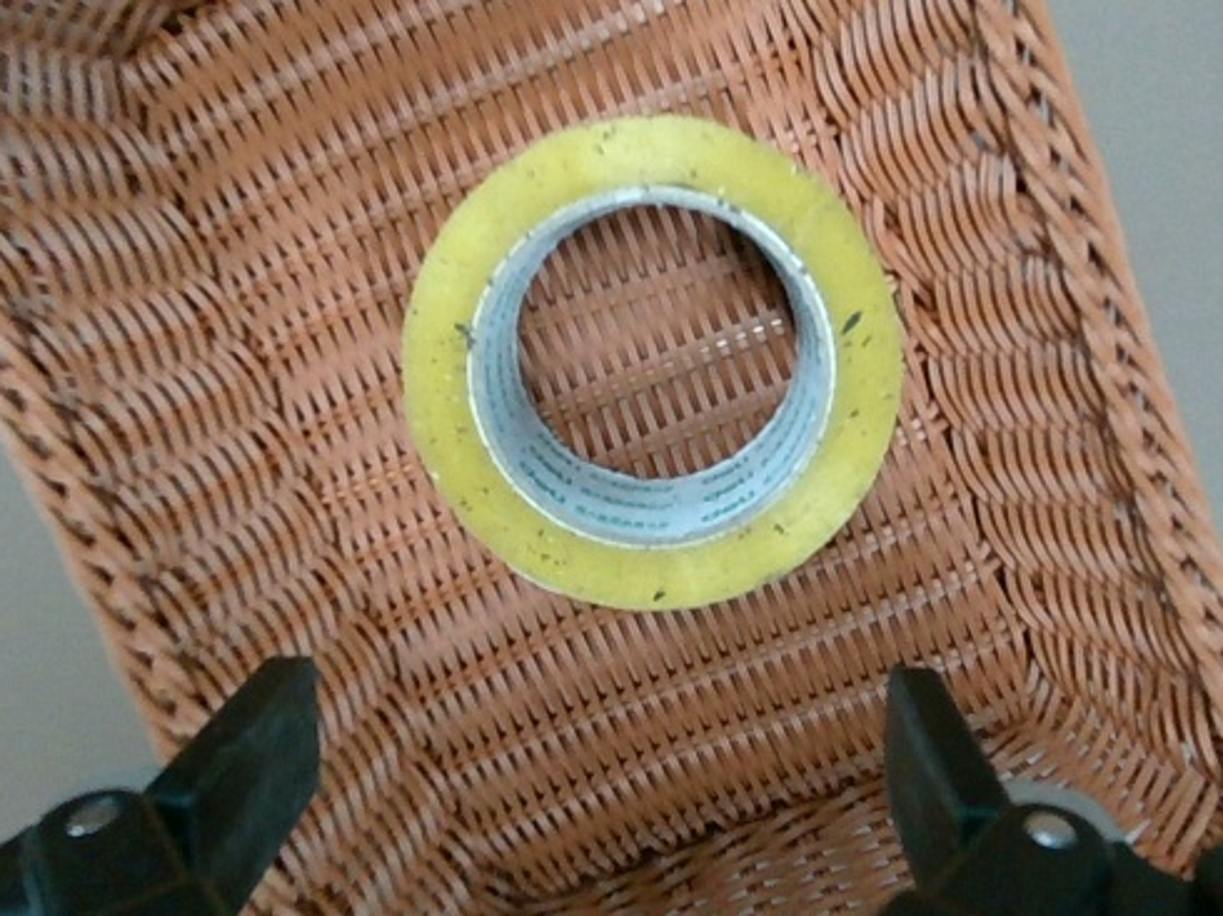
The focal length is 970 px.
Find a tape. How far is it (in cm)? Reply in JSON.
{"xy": [862, 395], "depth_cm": 21.8}
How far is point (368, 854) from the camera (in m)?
0.256
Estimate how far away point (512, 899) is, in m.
0.288
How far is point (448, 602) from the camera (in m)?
0.280
